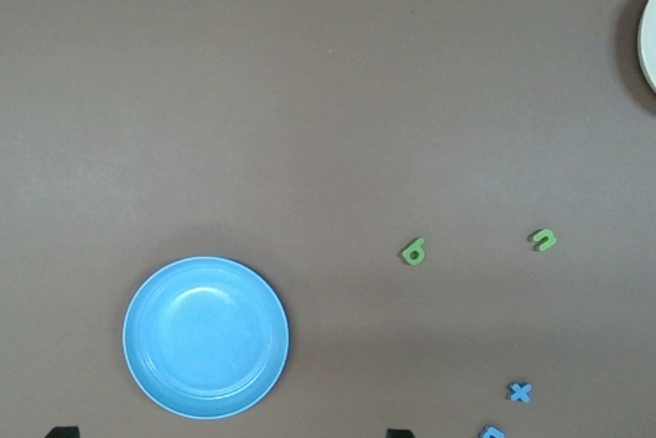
The estimated width of the blue plate at [205, 321] is 20 centimeters.
The camera sees the blue plate at [205, 321] at a depth of 64 centimeters.
